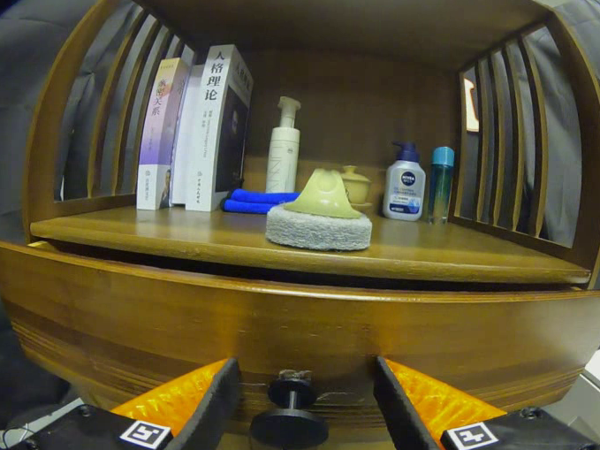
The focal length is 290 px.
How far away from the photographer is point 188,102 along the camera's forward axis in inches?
13.40

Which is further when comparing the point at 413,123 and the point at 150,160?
the point at 413,123

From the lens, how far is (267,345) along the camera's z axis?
135 millimetres

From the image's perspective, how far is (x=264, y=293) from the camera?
13.3cm

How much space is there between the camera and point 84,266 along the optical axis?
13.6 cm

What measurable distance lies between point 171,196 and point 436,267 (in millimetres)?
333

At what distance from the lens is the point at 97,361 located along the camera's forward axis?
5.56 inches

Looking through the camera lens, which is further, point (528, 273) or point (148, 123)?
point (148, 123)

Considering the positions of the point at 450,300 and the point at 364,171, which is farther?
the point at 364,171

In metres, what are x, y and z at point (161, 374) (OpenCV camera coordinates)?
(-0.087, 0.101, 0.139)

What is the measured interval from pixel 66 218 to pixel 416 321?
1.038 feet

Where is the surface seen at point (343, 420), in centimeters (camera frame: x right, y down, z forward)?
(2.5, 13.6, 13.7)

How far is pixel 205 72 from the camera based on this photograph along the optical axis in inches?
12.55

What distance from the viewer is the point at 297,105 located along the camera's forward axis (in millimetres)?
416

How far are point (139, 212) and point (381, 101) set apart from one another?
0.461 m

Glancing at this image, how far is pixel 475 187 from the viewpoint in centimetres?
40.9

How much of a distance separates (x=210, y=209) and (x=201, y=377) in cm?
26.1

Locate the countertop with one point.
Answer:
(432, 252)
